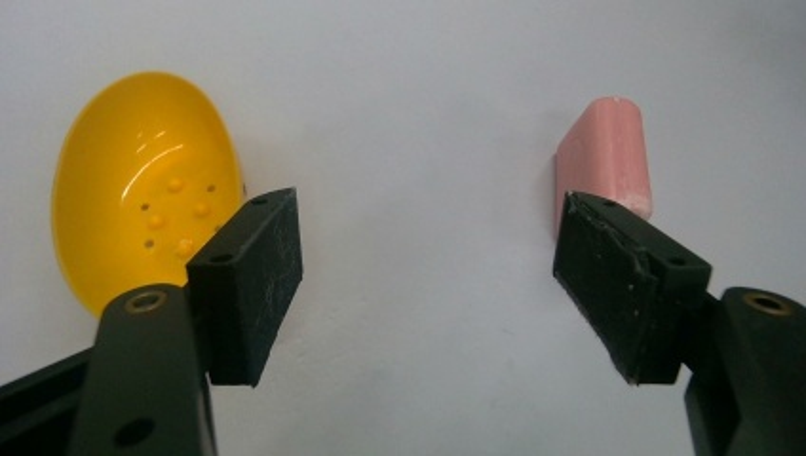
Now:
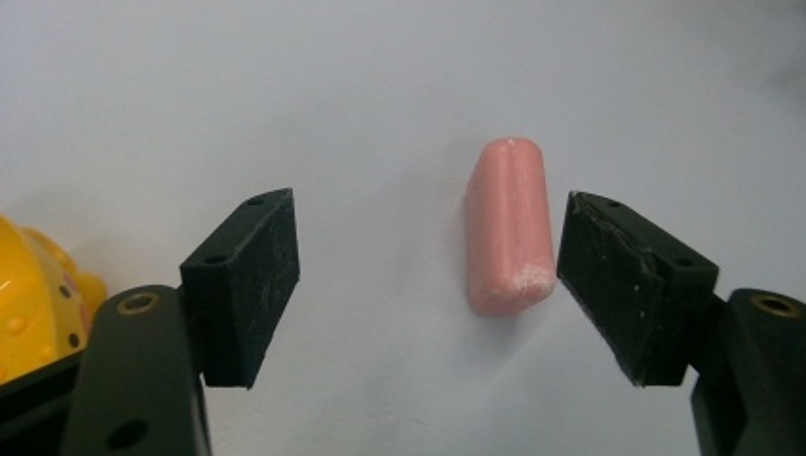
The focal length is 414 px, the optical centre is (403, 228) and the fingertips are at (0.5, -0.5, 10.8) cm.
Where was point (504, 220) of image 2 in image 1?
[610, 157]
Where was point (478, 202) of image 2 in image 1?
[580, 147]
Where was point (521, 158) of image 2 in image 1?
[625, 113]
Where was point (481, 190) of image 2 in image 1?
[585, 137]
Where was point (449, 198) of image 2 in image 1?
[541, 155]
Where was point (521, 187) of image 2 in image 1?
[625, 134]
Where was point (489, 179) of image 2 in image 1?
[594, 127]
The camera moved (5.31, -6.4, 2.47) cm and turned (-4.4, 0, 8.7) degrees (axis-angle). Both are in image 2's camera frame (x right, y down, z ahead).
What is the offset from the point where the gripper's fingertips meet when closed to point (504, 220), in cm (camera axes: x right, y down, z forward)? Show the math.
Match in image 1: (610, 157)
Lens distortion: small
Corrected for the turn = (610, 157) rotated by (4.4, 0, -8.7) degrees = (598, 93)
Shift in y = 93 - 220 = -127 px
Pixels from centre = 93 - 228 = -135 px
Depth = (focal length × move down - pixels from centre × move ahead) / shift = (414 × (-6.4) - (-135) × 2.47) / (-127) = (-2649.6 - (-333.45)) / (-127) = -2316.15 / (-127) = 18.2 cm
Right of the camera = (x - centre x) × depth / focal length = (504 - 403) × 18.2 / 414 = 4.4 cm
Down from the camera = (y - centre y) × depth / focal length = (220 - 228) × 18.2 / 414 = -0.4 cm
Offset = (right, down, depth) - fingertips = (4.4, -0.4, 18.2) - (0.5, -0.5, 10.8) = (3.9, 0.1, 7.4) cm
Between the fingers? no
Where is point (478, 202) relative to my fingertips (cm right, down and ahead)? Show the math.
Match in image 1: (580, 147)
Lens distortion: small
Corrected for the turn = (580, 147) rotated by (4.4, 0, -8.7) degrees = (567, 87)
Shift in y = 87 - 202 = -115 px
Pixels from centre = 87 - 228 = -141 px
Depth = (focal length × move down - pixels from centre × move ahead) / shift = (414 × (-6.4) - (-141) × 2.47) / (-115) = (-2649.6 - (-348.27)) / (-115) = -2301.33 / (-115) = 20.0 cm
Right of the camera = (x - centre x) × depth / focal length = (478 - 403) × 20.0 / 414 = 3.6 cm
Down from the camera = (y - centre y) × depth / focal length = (202 - 228) × 20.0 / 414 = -1.3 cm
Offset = (right, down, depth) - fingertips = (3.6, -1.3, 20.0) - (0.5, -0.5, 10.8) = (3.1, -0.8, 9.2) cm
Between the fingers? no
